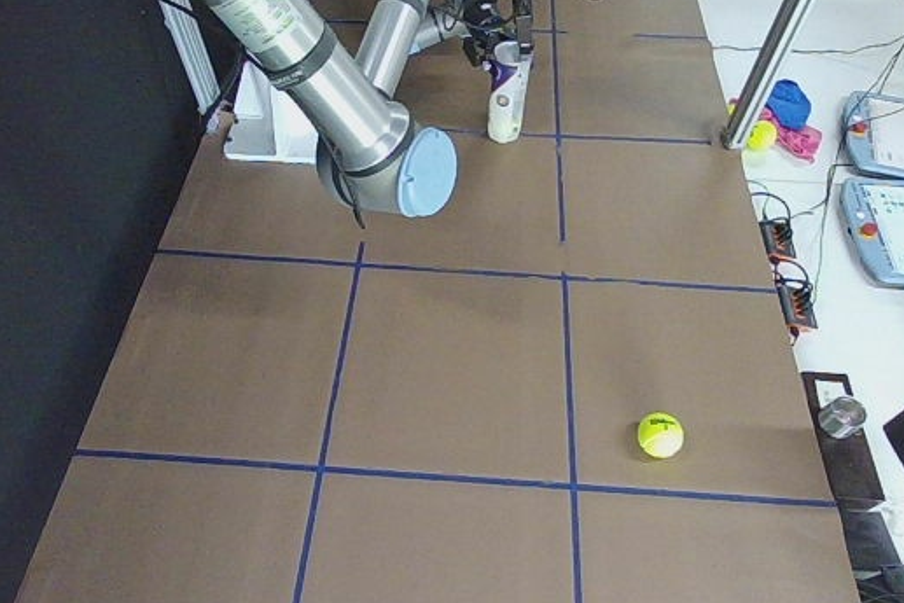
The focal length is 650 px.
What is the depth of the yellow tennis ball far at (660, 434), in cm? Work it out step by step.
Opposite edges: (637, 434), (682, 434)
Real size ≈ 6.9 cm
Apparent size = 682 - 637 = 45 px
Distance from the camera = focal length · real size / apparent size = 650 · 6.9 / 45 = 99.7 cm
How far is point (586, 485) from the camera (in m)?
1.006
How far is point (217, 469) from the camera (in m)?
1.022
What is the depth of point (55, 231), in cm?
107.2
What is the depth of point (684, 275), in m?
1.241
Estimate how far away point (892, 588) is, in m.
1.003
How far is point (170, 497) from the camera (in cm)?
99.7
